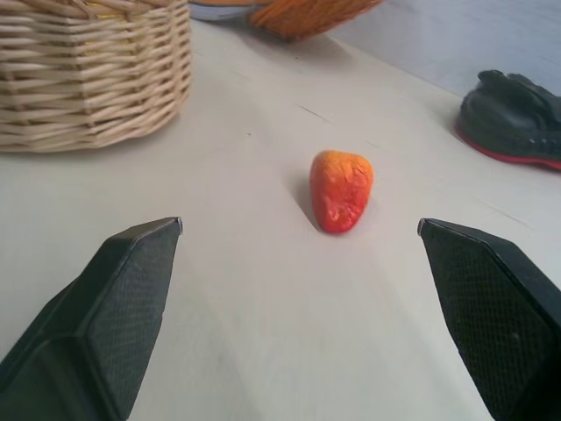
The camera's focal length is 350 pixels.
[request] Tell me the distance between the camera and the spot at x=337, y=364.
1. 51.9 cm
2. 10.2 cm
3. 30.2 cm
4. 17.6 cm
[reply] 4. 17.6 cm
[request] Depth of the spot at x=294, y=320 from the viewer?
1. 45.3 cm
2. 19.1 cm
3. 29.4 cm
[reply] 2. 19.1 cm
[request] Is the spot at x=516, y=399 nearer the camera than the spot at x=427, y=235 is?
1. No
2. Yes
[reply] 2. Yes
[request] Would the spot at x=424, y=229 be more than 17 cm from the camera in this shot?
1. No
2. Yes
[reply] 1. No
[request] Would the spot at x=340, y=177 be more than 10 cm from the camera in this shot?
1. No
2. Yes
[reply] 2. Yes
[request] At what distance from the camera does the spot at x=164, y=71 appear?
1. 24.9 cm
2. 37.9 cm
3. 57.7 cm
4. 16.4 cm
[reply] 1. 24.9 cm
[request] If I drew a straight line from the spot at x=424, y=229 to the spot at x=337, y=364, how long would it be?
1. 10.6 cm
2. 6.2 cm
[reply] 1. 10.6 cm
